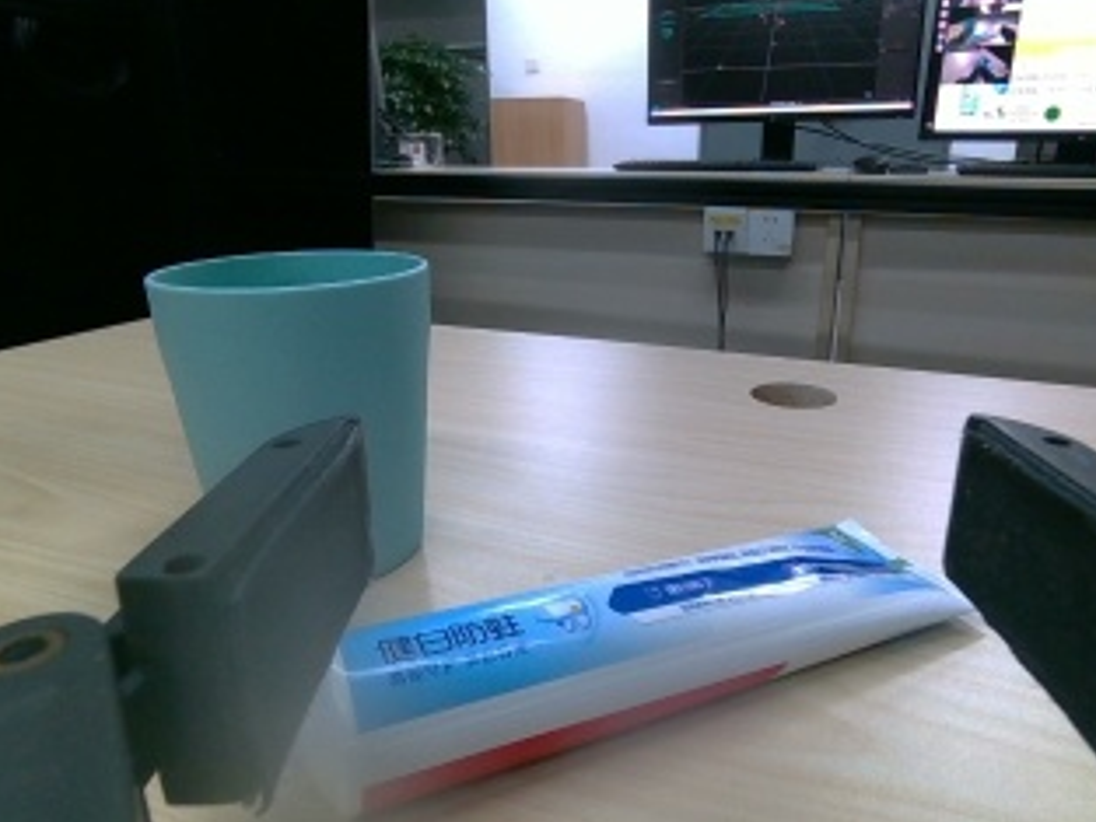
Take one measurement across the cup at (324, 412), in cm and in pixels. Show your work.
Actual span ≈ 7.2 cm
Endpoints: (180, 412), (425, 412)
Apparent span = 425 − 180 = 245 px
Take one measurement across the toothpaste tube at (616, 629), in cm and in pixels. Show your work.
Actual span ≈ 3.5 cm
Endpoints: (600, 578), (646, 721)
Apparent span = √((646 − 600)² + (721 − 578)²) = 150 px
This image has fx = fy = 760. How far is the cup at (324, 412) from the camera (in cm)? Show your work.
Depth = focal length × actual span ÷ apparent span = 760 × 7.2 ÷ 245 = 22.3 cm
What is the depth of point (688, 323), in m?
1.560
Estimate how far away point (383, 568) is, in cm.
25.4
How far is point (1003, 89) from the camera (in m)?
1.498
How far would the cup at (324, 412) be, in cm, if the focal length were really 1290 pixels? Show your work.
Depth = focal length × actual span ÷ apparent span = 1290 × 7.2 ÷ 245 = 37.9 cm
